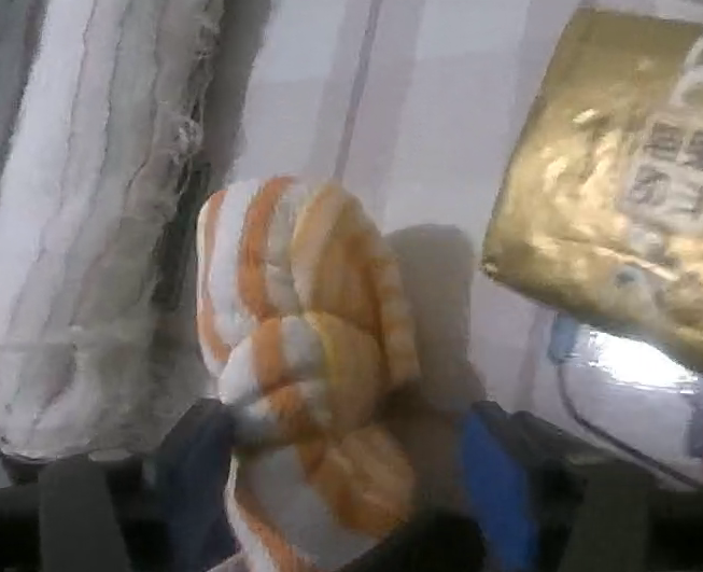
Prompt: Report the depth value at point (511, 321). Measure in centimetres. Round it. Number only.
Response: 17

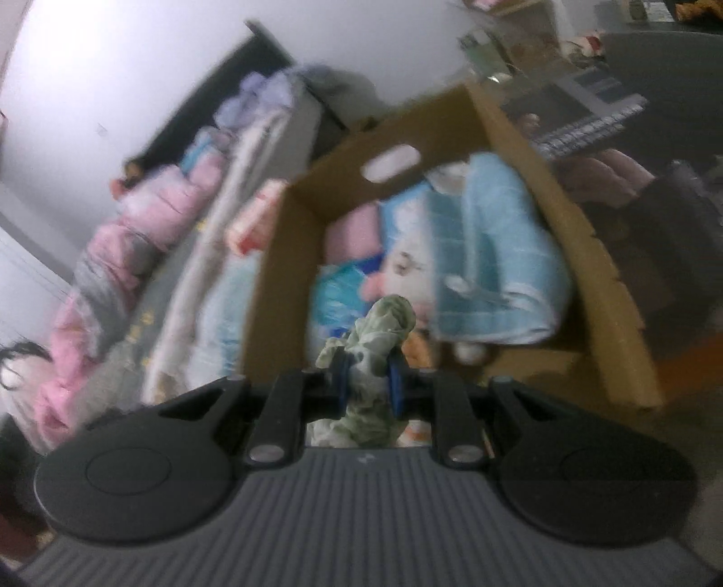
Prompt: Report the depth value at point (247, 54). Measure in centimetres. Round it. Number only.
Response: 156

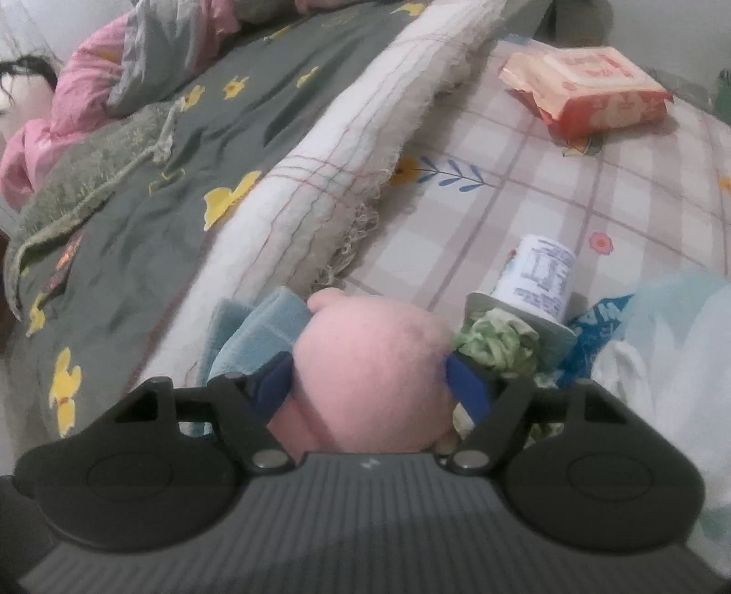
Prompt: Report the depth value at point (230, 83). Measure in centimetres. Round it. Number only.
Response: 50

